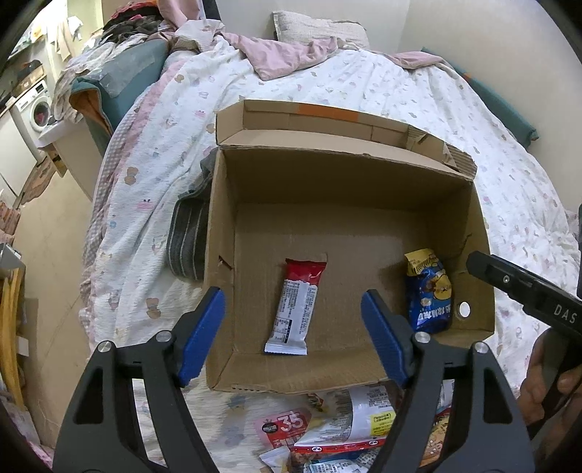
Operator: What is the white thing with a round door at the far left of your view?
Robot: It's a front-loading washing machine.
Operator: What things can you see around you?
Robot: I can see a cardboard box, several colourful packets, a bed with a pale cover, a pillow, some piled clothes and a washing machine.
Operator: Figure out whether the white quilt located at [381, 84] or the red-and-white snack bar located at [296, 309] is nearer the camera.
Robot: The red-and-white snack bar is nearer the lens.
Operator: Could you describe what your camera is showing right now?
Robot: I'm looking down at a bed with a pale patterned cover, where a cardboard box lies open with a red-and-white packet and a blue-and-yellow packet inside. More colourful packets are piled in front of the box, and my dark gripper with blue pads reaches in from the bottom. A washing machine is visible in the background at the upper left.
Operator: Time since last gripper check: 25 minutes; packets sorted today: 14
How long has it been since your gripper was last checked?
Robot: 25 minutes
